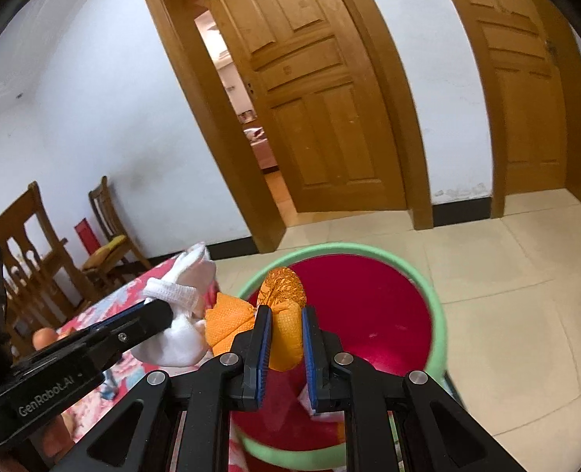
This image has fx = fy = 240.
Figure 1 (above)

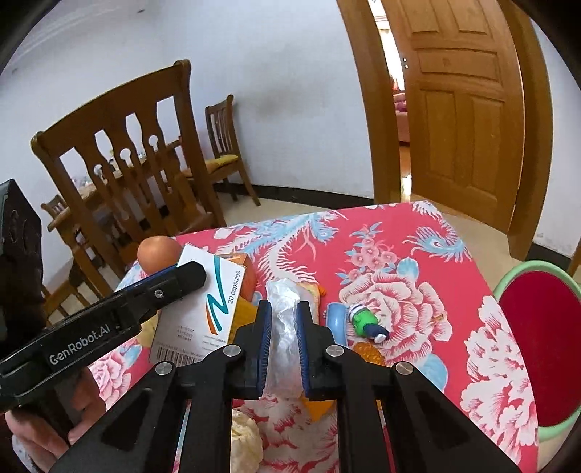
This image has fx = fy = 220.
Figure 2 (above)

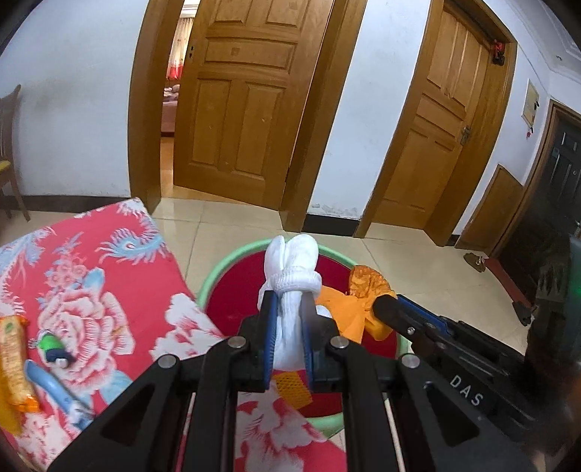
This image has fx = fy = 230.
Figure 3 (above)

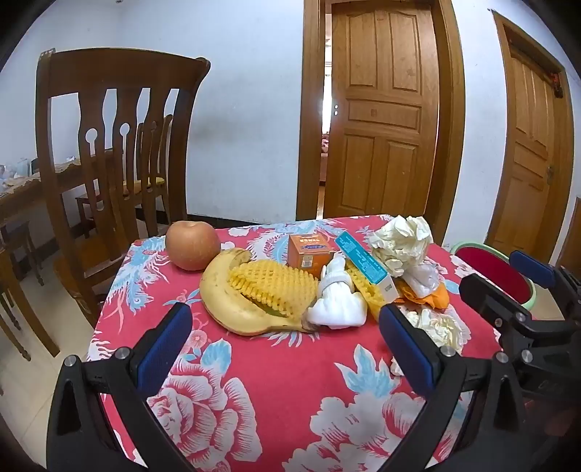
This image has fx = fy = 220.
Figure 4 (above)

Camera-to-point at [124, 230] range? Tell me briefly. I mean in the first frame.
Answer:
About 148.8 cm from the camera.
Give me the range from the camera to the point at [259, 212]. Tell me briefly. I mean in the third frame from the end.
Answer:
That's 171.3 cm.
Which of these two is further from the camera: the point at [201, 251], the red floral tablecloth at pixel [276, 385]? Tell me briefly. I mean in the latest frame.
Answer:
The point at [201, 251] is deeper.
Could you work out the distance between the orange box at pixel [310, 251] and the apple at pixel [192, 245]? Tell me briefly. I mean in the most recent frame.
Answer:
They're about 14.1 cm apart.
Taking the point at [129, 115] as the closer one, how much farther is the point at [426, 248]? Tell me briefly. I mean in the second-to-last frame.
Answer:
The point at [426, 248] is farther by 83.5 cm.
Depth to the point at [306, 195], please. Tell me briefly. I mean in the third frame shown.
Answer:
Its depth is about 119.8 cm.
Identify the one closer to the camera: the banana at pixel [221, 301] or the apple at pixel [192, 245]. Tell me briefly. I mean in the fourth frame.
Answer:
The nearer one is the banana.
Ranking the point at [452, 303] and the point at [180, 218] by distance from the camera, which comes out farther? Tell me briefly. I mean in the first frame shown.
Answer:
That's the point at [180, 218].
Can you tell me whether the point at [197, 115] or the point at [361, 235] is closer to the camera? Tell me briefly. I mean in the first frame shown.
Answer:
The point at [197, 115] sits closer.
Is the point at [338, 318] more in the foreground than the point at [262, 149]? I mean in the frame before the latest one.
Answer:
yes
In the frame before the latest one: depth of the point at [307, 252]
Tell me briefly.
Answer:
Approximately 14.1 cm.
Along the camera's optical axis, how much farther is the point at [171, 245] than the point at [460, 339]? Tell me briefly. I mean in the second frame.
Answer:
by 16.7 cm
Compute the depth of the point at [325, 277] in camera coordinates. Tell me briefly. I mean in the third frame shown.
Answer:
I'd say 34.0 cm.
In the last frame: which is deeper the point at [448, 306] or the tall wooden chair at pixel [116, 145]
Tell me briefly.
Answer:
It's the tall wooden chair at pixel [116, 145].
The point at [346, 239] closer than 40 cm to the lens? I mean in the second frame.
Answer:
yes
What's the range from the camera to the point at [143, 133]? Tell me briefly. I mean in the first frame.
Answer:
That's 115.3 cm.
